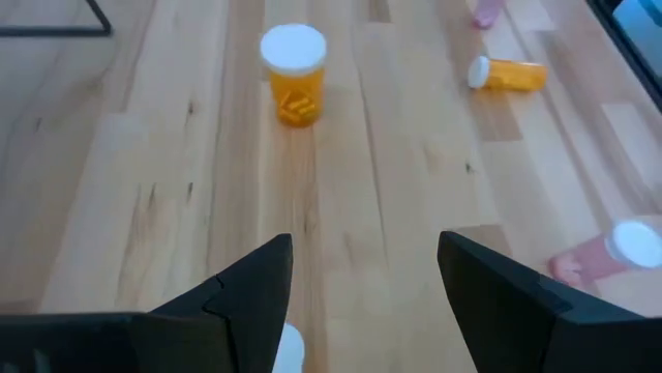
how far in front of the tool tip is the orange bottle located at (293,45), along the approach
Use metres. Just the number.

0.152

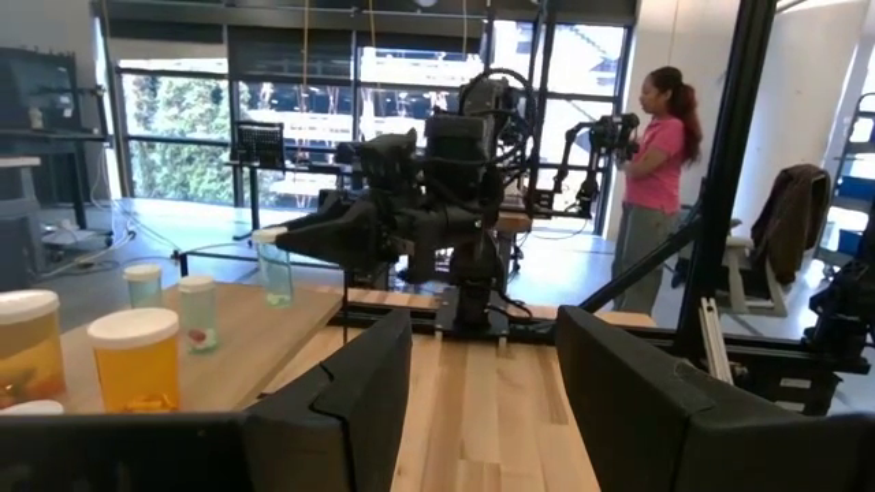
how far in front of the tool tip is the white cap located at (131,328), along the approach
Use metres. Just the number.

0.126

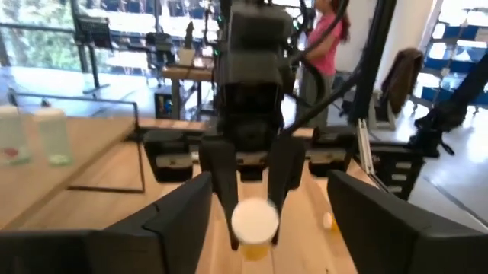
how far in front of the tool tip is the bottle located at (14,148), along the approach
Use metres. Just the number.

0.149

